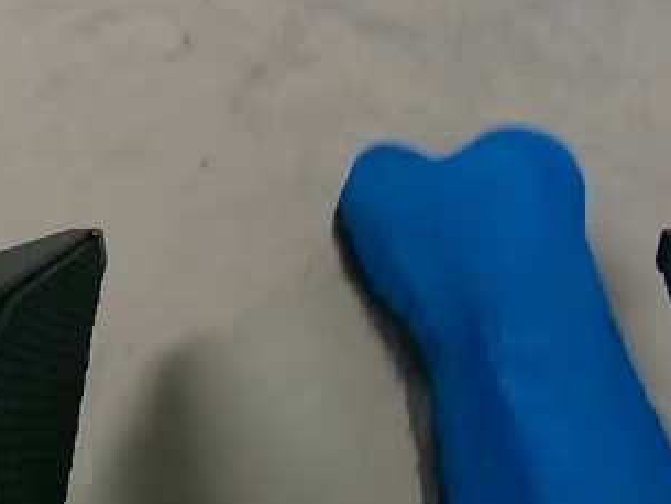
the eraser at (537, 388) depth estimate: 110 millimeters
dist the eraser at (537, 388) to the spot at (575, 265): 19 millimeters
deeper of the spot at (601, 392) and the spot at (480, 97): The spot at (480, 97)
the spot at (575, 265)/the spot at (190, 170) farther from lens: The spot at (190, 170)
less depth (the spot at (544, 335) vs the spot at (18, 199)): The spot at (544, 335)
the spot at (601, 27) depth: 177 millimeters
